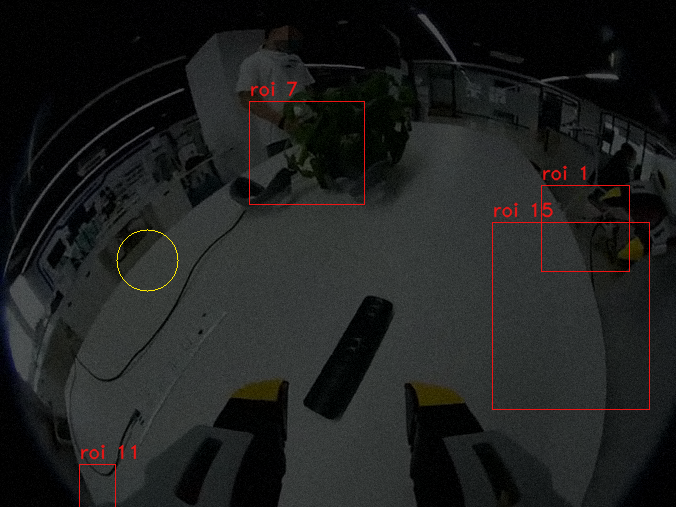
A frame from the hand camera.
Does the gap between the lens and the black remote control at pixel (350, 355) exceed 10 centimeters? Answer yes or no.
Yes.
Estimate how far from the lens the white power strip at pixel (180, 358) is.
~24.8 centimeters.
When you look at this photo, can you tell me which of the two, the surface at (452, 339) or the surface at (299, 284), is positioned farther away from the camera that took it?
The surface at (299, 284).
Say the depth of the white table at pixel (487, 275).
~27.4 centimeters.
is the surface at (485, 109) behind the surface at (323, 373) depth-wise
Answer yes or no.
Yes.
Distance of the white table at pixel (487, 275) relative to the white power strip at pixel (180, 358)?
~47.2 centimeters.
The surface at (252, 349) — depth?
~25.2 centimeters.
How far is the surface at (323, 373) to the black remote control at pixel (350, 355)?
~3.4 centimeters.
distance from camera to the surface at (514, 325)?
~21.2 centimeters.
